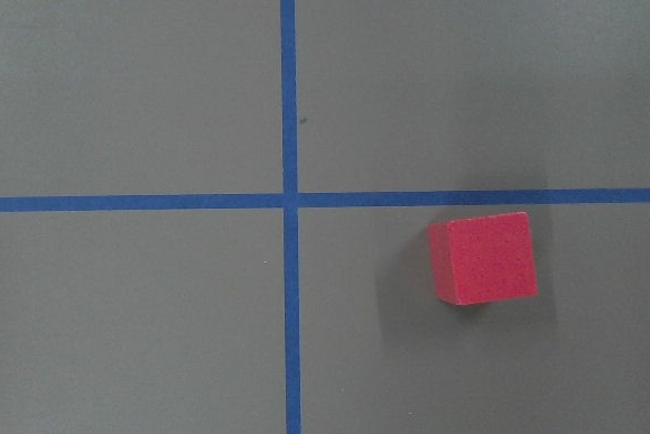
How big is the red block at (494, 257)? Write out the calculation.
Actual size ≈ 6.2 cm
Endpoints: (433, 265), (533, 253)
Size in pixels = sqrt((533 - 433)^2 + (265 - 253)^2) = 101 px
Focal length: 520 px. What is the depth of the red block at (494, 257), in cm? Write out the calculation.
Depth = focal length * actual size / size in pixels = 520 * 6.2 / 101 = 31.9 cm
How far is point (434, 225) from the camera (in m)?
0.340
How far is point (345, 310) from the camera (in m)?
0.360
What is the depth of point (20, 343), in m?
0.359
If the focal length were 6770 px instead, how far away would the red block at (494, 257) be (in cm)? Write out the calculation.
Depth = focal length * actual size / size in pixels = 6770 * 6.2 / 101 = 415.6 cm
